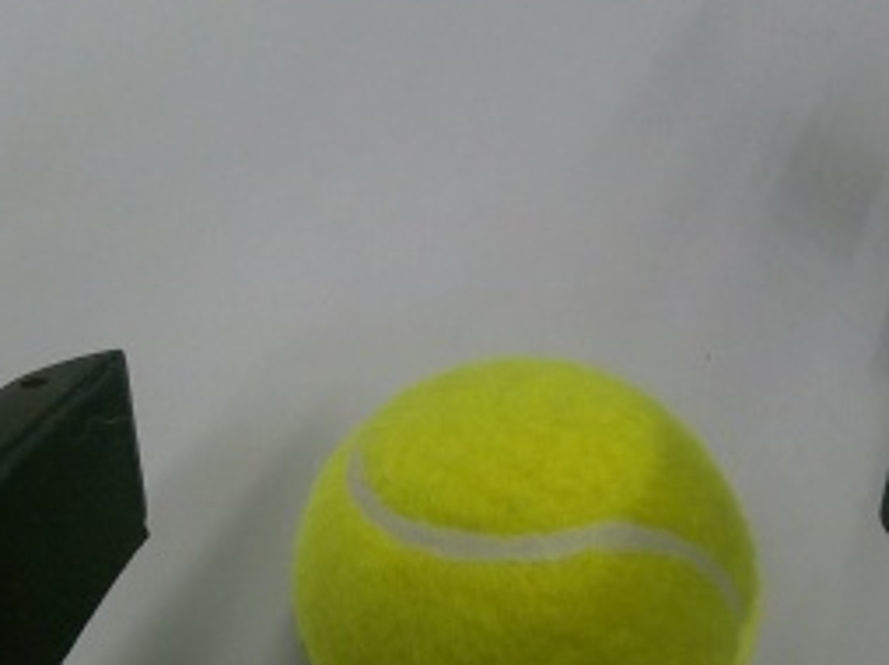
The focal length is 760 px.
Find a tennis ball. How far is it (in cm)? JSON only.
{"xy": [526, 554], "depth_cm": 8.3}
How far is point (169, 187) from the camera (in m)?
0.172
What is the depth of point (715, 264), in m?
0.200
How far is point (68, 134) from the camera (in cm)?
17.3
